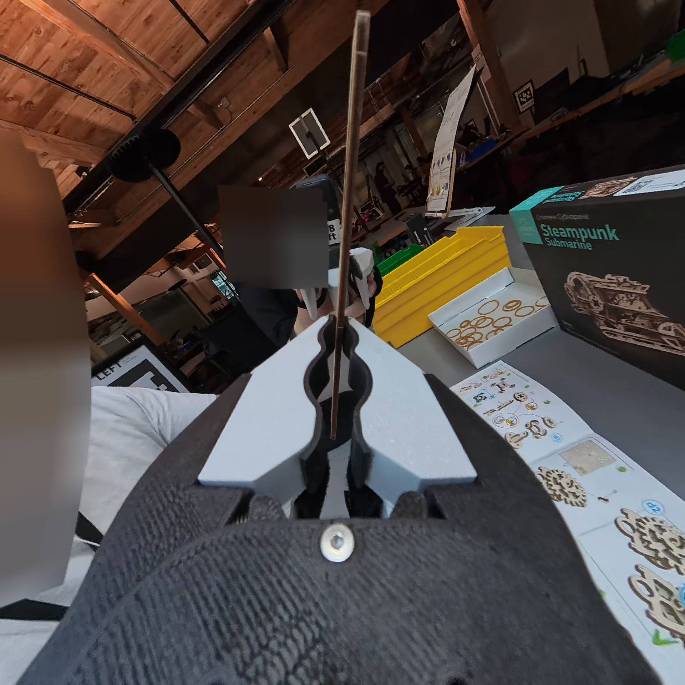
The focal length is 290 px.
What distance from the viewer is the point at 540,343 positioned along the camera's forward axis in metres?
0.372

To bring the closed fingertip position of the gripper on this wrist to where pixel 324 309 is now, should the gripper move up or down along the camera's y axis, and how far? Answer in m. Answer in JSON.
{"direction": "up", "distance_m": 0.024}

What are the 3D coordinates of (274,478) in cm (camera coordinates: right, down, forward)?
(-1.6, 3.1, 6.6)

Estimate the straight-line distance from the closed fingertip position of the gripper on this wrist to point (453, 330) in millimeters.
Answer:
422

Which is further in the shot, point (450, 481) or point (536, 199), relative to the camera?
point (536, 199)

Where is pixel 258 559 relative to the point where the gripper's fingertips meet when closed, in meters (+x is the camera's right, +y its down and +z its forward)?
(-0.013, 0.050, -0.105)

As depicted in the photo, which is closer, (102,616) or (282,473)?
(102,616)

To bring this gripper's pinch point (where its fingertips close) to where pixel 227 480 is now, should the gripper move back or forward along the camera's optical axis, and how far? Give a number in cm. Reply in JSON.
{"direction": "back", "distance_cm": 8.9}

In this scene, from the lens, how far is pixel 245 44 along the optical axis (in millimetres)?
3001

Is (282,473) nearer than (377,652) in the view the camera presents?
No

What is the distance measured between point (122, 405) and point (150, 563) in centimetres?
44.3

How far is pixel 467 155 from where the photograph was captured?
3857 mm

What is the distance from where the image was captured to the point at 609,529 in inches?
7.59

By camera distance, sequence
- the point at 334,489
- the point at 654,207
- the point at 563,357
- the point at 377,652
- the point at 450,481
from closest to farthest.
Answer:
1. the point at 377,652
2. the point at 450,481
3. the point at 654,207
4. the point at 563,357
5. the point at 334,489

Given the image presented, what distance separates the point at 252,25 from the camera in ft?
9.736

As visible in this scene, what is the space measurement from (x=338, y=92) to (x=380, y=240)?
3.882 meters

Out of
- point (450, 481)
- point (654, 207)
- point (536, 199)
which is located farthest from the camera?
point (536, 199)

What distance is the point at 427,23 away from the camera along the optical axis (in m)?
3.885

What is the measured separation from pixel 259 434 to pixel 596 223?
27.8 centimetres

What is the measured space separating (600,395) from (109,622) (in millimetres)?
360

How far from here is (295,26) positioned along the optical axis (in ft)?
12.571

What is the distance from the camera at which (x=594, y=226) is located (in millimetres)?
219

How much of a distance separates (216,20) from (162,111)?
1.097 m

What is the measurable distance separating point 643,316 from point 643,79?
2170mm

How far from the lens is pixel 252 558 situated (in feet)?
0.158

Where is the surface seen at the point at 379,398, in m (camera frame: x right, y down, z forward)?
(0.011, 0.017, 0.086)

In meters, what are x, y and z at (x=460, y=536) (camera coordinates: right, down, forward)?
(0.021, 0.034, 0.051)
